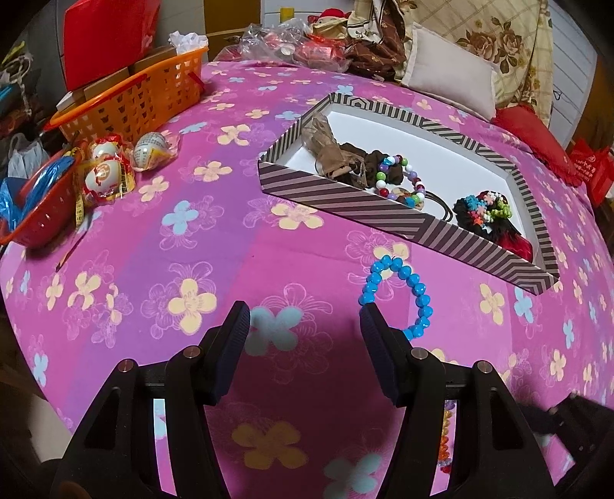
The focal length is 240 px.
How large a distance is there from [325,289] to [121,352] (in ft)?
0.537

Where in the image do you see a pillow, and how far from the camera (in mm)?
[449, 73], 564 mm

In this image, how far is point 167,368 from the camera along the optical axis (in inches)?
2.56

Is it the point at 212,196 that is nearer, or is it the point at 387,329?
the point at 387,329

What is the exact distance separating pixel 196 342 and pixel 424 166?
308 millimetres

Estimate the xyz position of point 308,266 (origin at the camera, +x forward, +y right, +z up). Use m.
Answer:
(0.177, 0.004, -0.011)

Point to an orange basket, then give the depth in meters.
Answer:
(131,100), 0.221 meters

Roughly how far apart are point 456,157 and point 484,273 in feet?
0.685

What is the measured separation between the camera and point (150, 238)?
0.185 m

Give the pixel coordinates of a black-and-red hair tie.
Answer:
(487, 215)

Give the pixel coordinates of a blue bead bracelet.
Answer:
[418,288]

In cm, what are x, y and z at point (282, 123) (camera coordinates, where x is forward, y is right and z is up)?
(30.8, -3.1, 18.7)

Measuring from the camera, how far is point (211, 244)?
184 millimetres

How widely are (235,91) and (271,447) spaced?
0.553m

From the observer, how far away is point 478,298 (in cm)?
16.3

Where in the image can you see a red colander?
[35,215]

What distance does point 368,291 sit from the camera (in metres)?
0.159

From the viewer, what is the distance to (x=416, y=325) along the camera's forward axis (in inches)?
5.71

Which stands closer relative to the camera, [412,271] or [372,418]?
[372,418]

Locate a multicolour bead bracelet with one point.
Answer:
(399,180)

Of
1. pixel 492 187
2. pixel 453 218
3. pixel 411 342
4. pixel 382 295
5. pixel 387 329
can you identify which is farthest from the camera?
pixel 492 187

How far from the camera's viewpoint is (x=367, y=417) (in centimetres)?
11.6

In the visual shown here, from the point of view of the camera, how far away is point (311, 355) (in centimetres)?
13.9
